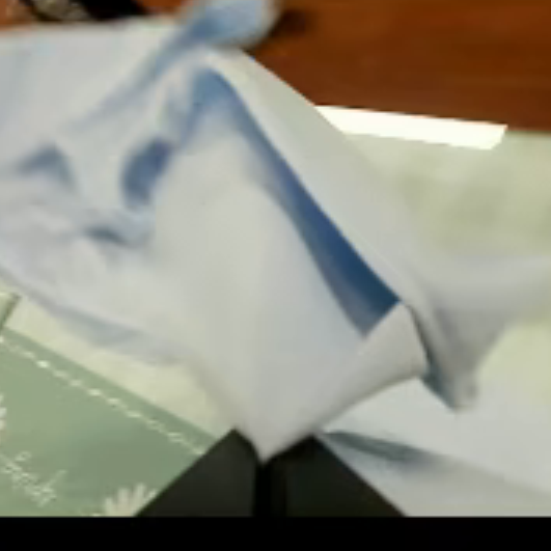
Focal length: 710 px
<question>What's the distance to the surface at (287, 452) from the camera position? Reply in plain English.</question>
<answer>Depth: 16.5 cm.</answer>
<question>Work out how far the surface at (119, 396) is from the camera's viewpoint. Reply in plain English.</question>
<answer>75.1 cm.</answer>
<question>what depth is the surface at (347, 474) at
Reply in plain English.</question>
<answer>The depth is 14.8 cm.</answer>
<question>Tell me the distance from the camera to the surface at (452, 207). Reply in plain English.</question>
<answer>66.1 cm or so.</answer>
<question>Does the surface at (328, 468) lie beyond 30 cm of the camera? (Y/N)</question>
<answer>N</answer>
